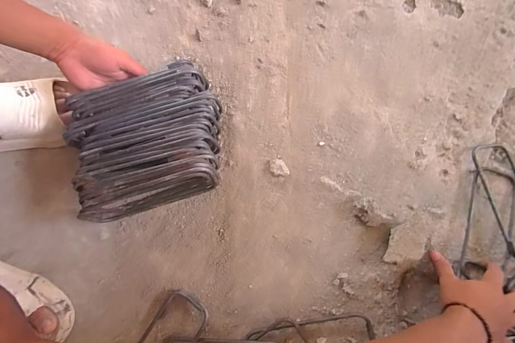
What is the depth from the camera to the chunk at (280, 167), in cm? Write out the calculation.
Edges: (269, 170), (289, 170)
Actual size across the view ≈ 3.7 cm
Size in the image = 289 - 269 = 20 px
Focal length ≈ 280 px
Distance from the camera = focal length * actual size / size in the image = 280 * 3.7 / 20 = 51.8 cm
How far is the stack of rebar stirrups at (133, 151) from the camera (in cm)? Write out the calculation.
Edges: (68, 145), (217, 98)
Actual size across the view ≈ 26.0 cm
Size in the image = sqrt((217 - 68)^2 + (145 - 98)^2) = 156 px
Distance from the camera = focal length * actual size / size in the image = 280 * 26.0 / 156 = 46.7 cm
